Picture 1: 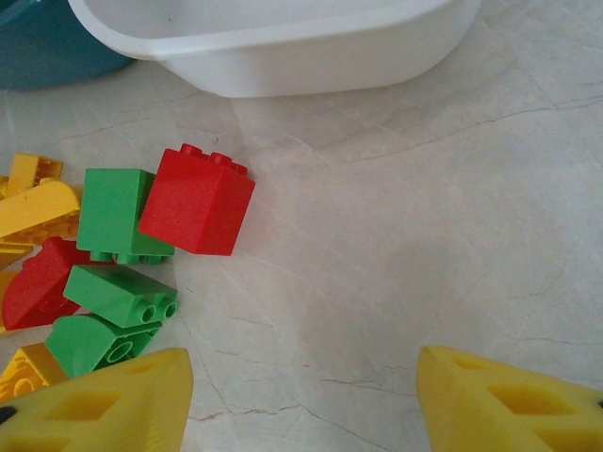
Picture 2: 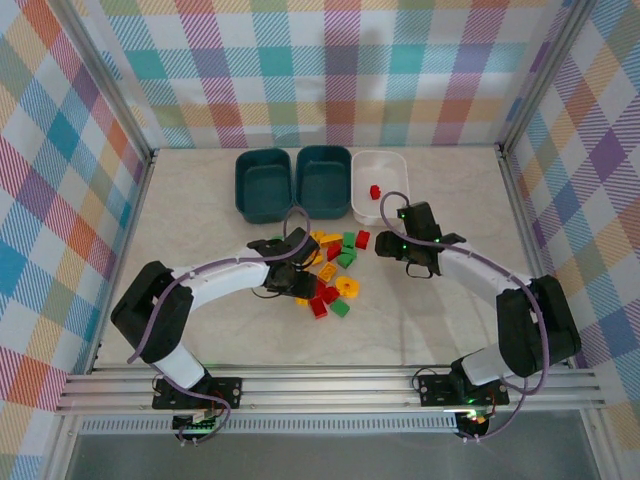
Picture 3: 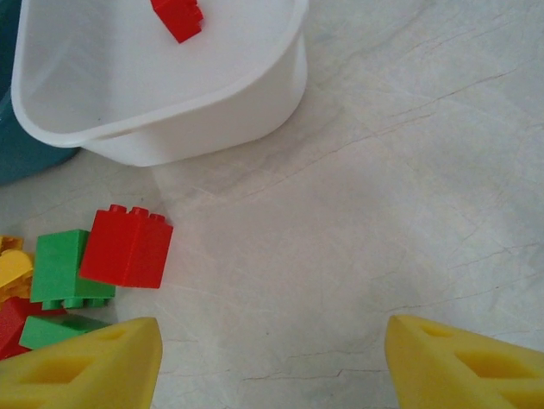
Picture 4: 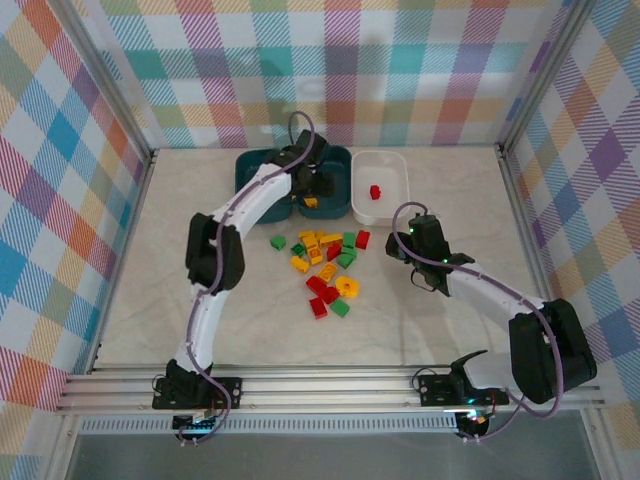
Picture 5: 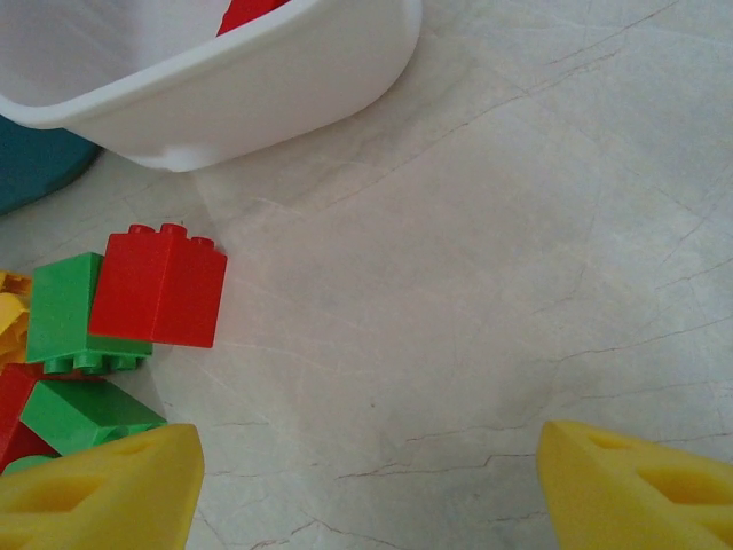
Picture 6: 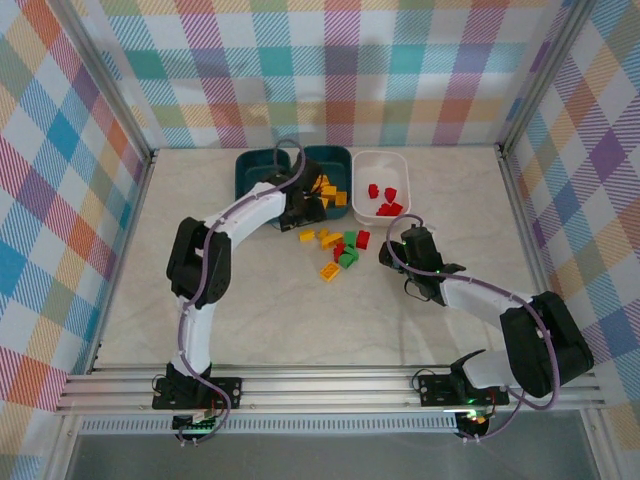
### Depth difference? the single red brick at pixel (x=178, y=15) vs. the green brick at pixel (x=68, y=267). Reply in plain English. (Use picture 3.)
Just about 1.6 inches.

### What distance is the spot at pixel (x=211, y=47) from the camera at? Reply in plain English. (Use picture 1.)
About 4.5 inches from the camera.

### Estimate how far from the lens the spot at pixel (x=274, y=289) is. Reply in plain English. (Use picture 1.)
The depth is 6.8 inches.

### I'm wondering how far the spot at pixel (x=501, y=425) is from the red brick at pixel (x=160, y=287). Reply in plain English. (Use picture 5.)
roughly 4.7 inches

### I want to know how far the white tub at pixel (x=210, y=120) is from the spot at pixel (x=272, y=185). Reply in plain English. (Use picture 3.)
About 2.1 inches, straight-line.

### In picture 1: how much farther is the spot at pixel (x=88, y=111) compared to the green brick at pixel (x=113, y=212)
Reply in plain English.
Roughly 2.1 inches farther from the camera.

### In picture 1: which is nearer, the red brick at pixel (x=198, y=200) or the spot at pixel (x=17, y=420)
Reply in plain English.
The spot at pixel (x=17, y=420) is nearer.

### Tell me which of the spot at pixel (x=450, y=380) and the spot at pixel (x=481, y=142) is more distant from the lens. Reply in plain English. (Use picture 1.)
I think the spot at pixel (x=481, y=142).

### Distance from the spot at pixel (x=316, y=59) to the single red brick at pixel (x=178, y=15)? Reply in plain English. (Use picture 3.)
My estimate is 3.9 inches.

